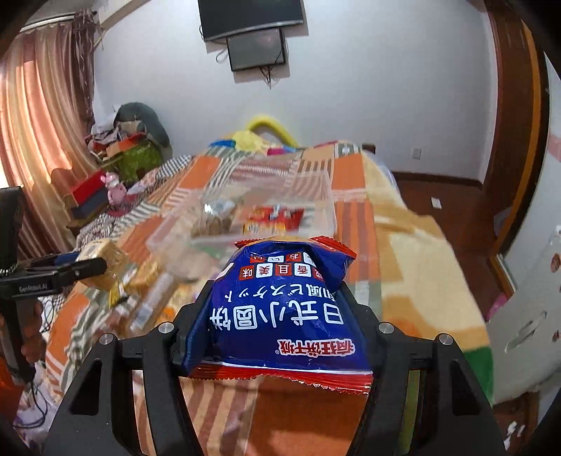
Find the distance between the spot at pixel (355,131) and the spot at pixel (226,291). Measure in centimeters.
Looks like 169.7 centimeters.
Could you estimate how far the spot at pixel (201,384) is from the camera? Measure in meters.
The depth is 0.167 meters.
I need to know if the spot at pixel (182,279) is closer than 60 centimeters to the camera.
Yes
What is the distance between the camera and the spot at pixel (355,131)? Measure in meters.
About 1.442 meters from the camera.
